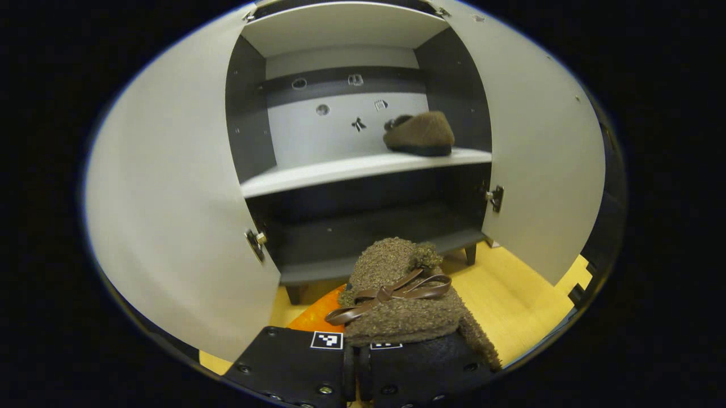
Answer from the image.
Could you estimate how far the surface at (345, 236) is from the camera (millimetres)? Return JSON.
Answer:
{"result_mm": 404}
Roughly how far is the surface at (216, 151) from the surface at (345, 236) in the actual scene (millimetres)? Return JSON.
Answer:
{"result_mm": 321}
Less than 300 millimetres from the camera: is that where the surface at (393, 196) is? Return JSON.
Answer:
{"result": false}
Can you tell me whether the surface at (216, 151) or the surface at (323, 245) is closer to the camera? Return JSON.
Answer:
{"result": "surface at (216, 151)"}
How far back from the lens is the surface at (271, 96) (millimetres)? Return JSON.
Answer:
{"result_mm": 398}
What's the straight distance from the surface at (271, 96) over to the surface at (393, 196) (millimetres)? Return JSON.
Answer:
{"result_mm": 523}
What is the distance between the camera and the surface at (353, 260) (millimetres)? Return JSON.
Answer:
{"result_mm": 326}
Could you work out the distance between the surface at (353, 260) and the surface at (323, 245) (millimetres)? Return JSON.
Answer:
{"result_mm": 88}
